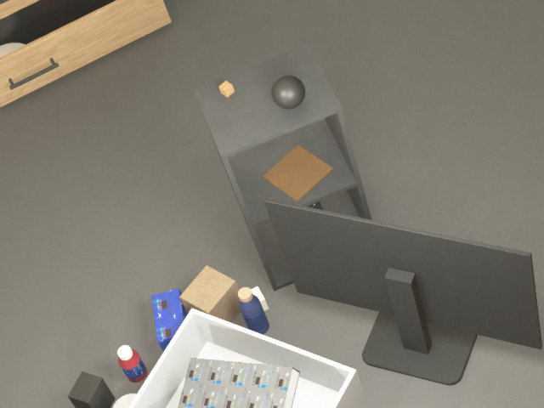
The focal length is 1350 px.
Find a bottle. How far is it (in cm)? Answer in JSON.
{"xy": [252, 311], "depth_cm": 287.6}
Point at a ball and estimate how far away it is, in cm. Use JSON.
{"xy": [288, 92], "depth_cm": 261.8}
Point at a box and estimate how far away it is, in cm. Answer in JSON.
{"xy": [91, 393], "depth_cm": 284.3}
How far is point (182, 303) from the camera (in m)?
2.970
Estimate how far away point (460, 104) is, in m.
3.219
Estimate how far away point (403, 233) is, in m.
2.523
